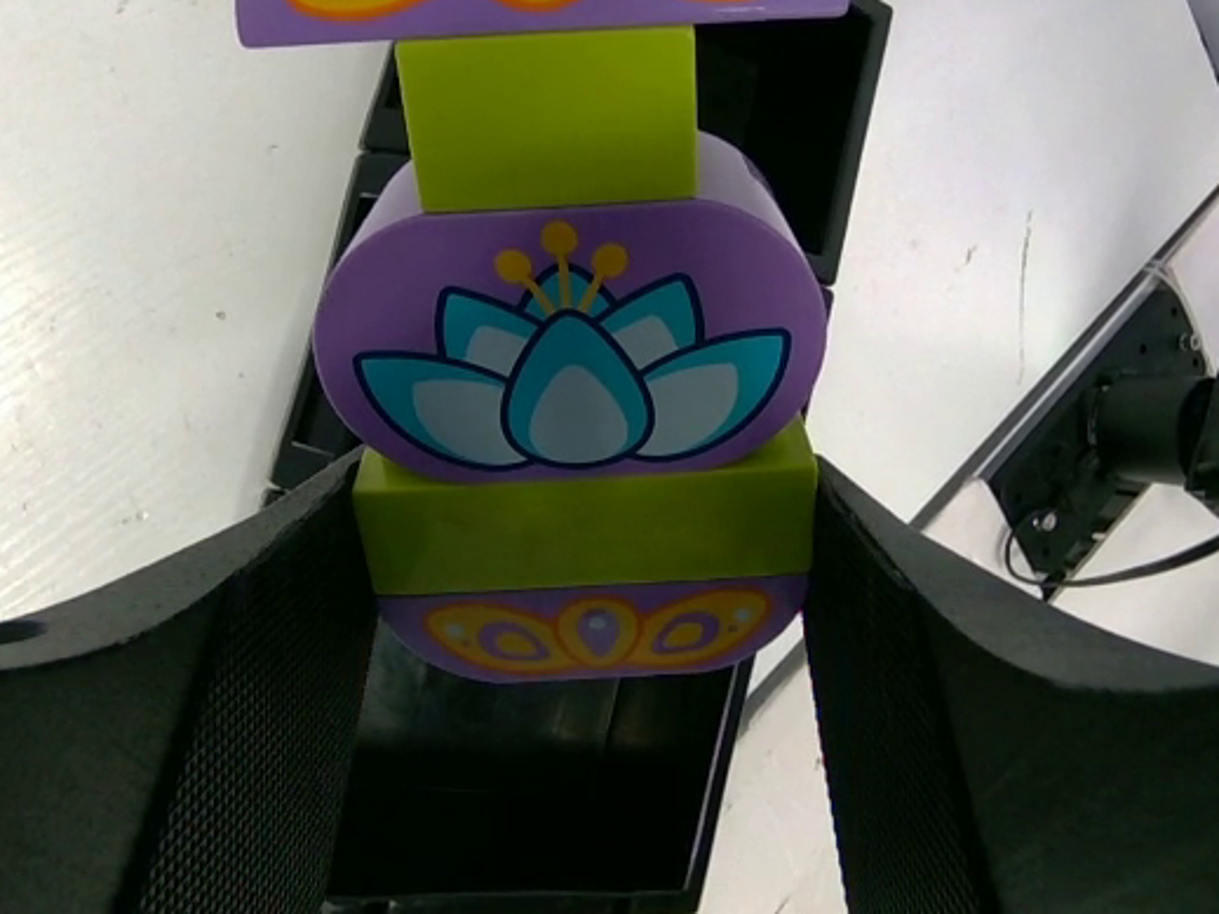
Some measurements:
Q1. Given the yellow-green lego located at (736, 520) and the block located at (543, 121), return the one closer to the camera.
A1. the block

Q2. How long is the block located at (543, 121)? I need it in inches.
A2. about 1.2 inches

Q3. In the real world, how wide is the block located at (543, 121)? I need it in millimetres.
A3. about 18 millimetres

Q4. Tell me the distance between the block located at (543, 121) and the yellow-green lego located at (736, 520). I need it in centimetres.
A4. about 6.0 centimetres

